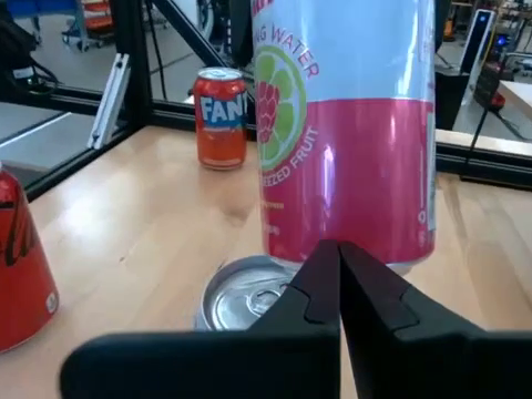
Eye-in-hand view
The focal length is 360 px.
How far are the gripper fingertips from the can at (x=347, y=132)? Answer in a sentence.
The gap is 38mm.

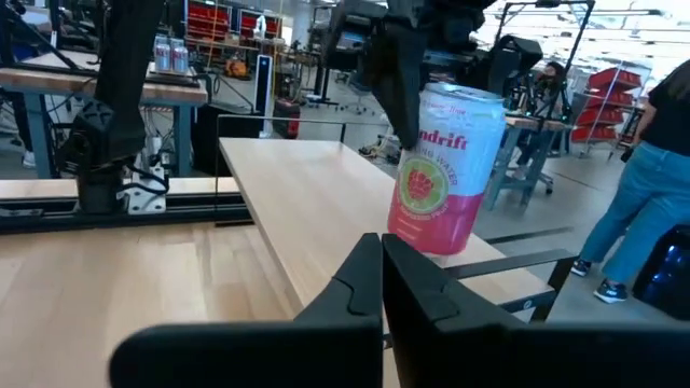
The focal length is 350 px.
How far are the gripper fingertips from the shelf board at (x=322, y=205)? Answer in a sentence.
The gap is 237mm.

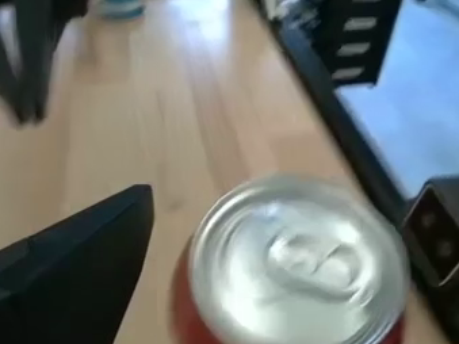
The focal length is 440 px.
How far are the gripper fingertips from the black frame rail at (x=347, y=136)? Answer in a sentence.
The gap is 235mm.

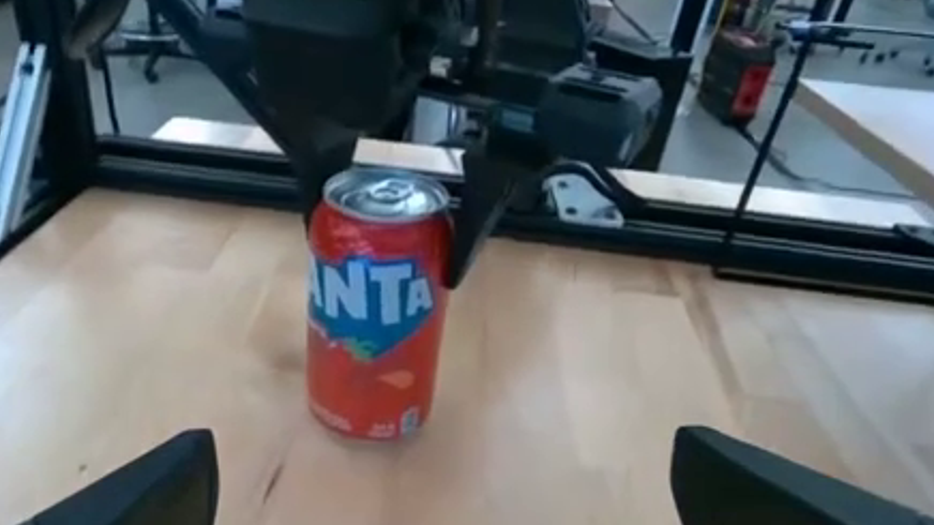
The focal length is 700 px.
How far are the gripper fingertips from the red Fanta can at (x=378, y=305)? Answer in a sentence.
The gap is 194mm.

